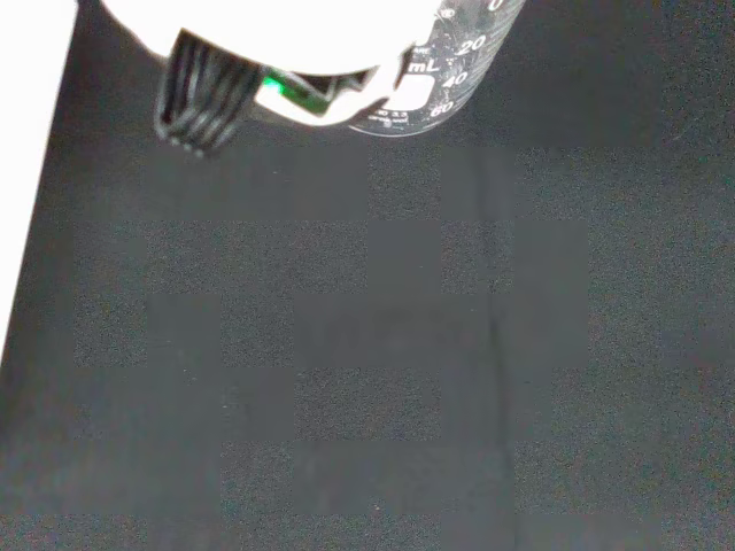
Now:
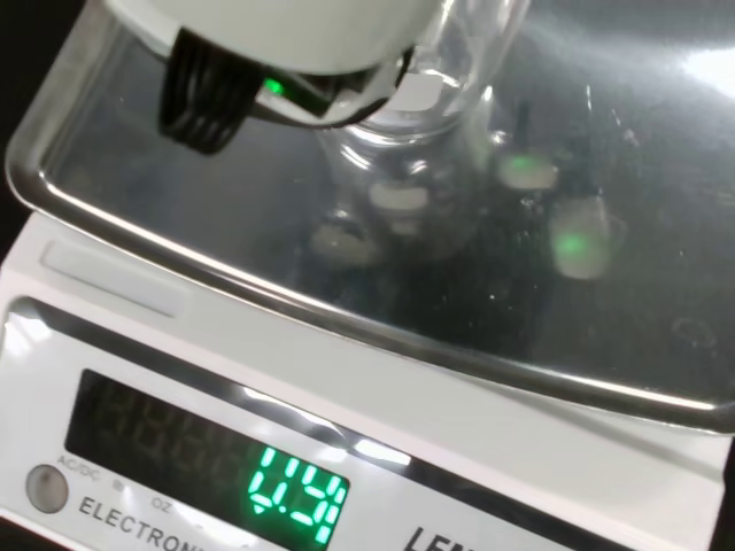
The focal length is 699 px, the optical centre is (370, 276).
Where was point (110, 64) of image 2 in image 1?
out of view
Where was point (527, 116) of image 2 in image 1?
out of view
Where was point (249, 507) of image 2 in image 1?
out of view
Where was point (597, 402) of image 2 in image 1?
out of view
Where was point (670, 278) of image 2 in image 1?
out of view
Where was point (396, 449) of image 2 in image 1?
out of view
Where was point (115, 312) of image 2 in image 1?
out of view
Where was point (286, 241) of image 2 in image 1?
out of view
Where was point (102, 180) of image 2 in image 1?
out of view
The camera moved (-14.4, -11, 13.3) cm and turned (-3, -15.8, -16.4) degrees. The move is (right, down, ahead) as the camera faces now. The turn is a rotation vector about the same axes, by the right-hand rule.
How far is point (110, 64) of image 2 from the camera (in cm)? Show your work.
Match in image 1: out of view, so can't triangulate
Depth by eye ≈ 18.7 cm
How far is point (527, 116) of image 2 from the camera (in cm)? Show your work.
Match in image 1: out of view, so can't triangulate
Depth by eye ≈ 18.0 cm
